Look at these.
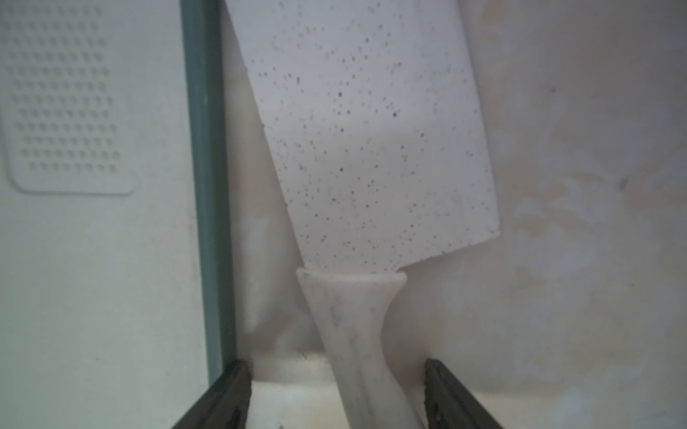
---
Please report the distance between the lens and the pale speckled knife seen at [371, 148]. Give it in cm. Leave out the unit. 8.0
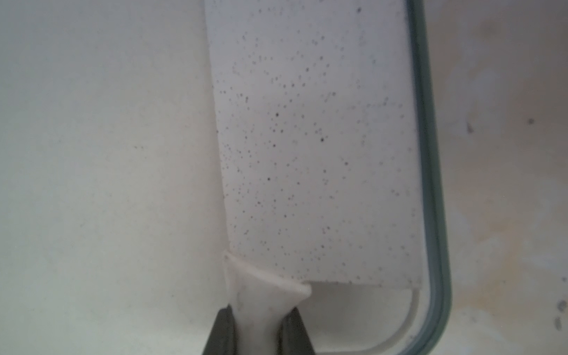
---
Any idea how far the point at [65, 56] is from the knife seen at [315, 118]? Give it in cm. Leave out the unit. 11.7
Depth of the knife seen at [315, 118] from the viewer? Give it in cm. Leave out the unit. 8.9
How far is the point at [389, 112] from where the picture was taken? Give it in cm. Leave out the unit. 8.7
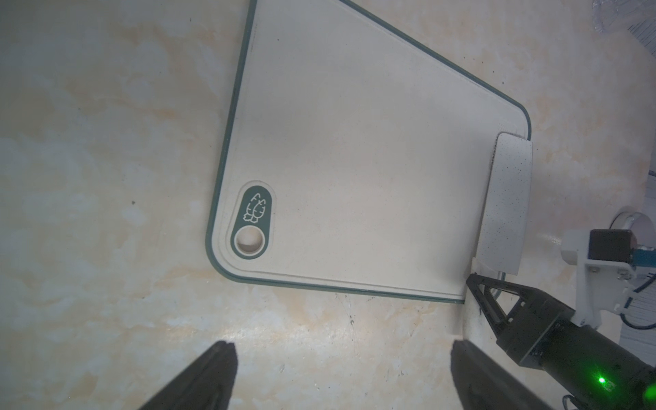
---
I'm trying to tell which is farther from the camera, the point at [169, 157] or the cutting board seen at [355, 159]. cutting board seen at [355, 159]
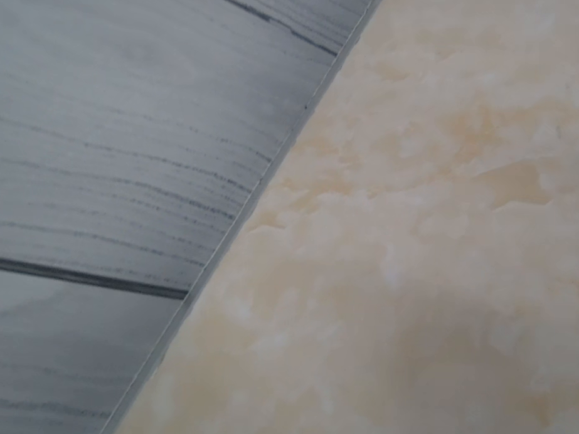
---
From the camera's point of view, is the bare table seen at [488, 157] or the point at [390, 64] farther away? point at [390, 64]
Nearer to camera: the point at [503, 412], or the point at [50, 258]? point at [503, 412]
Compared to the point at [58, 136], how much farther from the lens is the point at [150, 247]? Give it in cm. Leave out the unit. 4.4
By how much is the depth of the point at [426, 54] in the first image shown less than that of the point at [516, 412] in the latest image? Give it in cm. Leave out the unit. 7.4
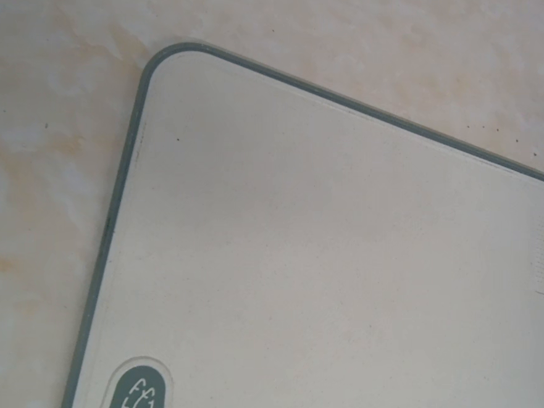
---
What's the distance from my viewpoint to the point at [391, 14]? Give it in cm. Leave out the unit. 35.7
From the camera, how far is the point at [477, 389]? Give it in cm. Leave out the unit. 30.3
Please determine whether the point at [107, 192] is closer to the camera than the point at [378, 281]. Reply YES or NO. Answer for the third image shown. YES.
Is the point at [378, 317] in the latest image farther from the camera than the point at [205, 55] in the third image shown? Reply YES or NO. YES.
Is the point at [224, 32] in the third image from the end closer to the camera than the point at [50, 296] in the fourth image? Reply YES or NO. YES.
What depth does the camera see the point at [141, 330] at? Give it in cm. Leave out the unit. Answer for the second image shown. 11.4
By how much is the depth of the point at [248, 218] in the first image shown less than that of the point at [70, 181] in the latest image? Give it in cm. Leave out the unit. 16.1
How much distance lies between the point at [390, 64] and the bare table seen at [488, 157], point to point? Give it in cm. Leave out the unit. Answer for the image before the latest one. 10.8
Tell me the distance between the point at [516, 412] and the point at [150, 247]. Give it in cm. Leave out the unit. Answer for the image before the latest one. 24.3
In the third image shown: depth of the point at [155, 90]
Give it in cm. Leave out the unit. 19.0
